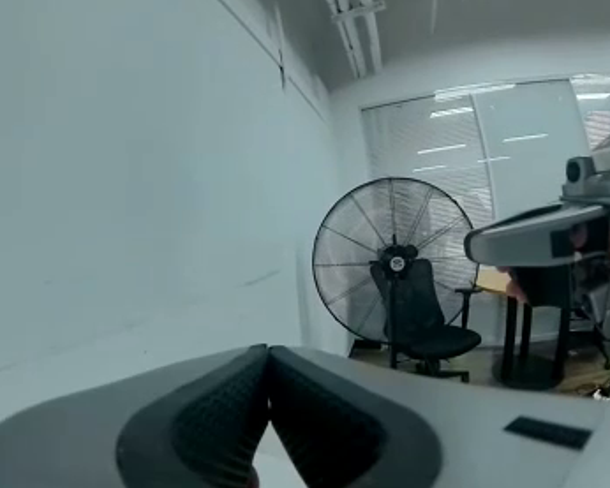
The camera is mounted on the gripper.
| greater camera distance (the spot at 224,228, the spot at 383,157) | spot at 383,157 |
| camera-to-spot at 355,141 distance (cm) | 244.6 |
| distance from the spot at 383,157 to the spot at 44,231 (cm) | 255.0 |
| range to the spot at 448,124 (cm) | 222.0 |
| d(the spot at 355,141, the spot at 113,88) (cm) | 234.0 |
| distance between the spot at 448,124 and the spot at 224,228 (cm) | 240.8 |
